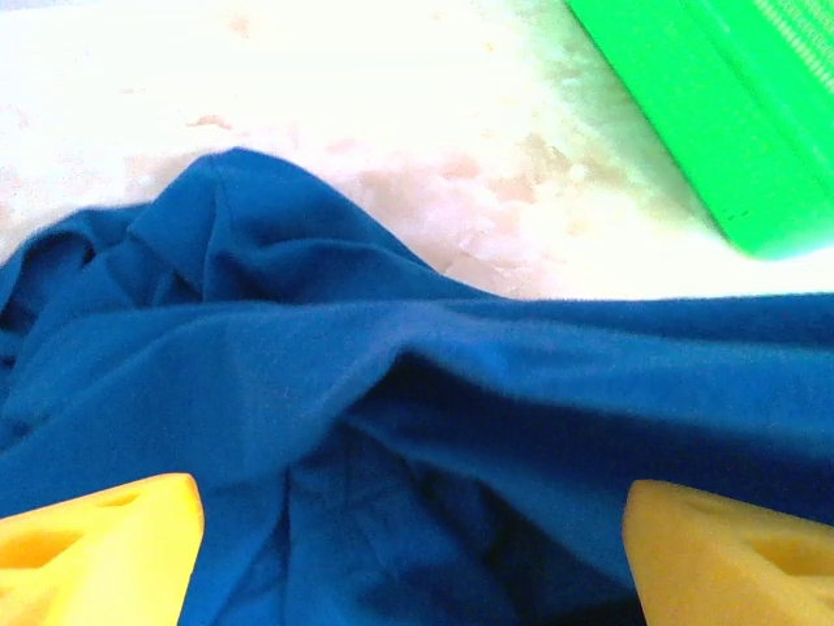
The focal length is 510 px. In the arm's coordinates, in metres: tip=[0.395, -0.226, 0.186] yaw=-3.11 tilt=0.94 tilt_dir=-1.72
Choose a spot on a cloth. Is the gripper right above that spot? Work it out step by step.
Cloth: pixel (412, 446)
Where the gripper would land: (323, 546)
Offset right in the picture ~ 0.011 m
Offset up in the picture ~ 0.020 m
Picture right, in the arm's axes = (cos(yaw), sin(yaw)) = (cos(-3.11), sin(-3.11)) = (-1.000, -0.032)
Picture up, in the arm's axes = (-sin(yaw), cos(yaw)) = (0.032, -1.000)
Move = offset right * picture right + offset up * picture up = 0.011 * (-1.000, -0.032) + 0.020 * (0.032, -1.000) = (-0.010, -0.020) m
Target = tip + move = (0.395, -0.226) + (-0.010, -0.020) = (0.385, -0.246) m
Length of the move = sqrt((-0.010)**2 + (-0.020)**2) = 0.022 m
Lined up (within 0.02 m)? 0.022 >= 0.02, so no
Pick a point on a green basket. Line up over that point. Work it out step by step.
Green basket: pixel (731, 77)
Where the gripper would land: (323, 546)
Offset right in the picture ~ 0.217 m
Offset up in the picture ~ 0.261 m
Picture right, in the arm's axes = (cos(yaw), sin(yaw)) = (cos(-3.11), sin(-3.11)) = (-1.000, -0.032)
Picture up, in the arm's axes = (-sin(yaw), cos(yaw)) = (0.032, -1.000)
Move = offset right * picture right + offset up * picture up = 0.217 * (-1.000, -0.032) + 0.261 * (0.032, -1.000) = (-0.209, -0.268) m
Target = tip + move = (0.395, -0.226) + (-0.209, -0.268) = (0.186, -0.494) m
Length of the move = sqrt((-0.209)**2 + (-0.268)**2) = 0.340 m
Lined up before moving (within 0.02 m)? 0.340 >= 0.02, so no
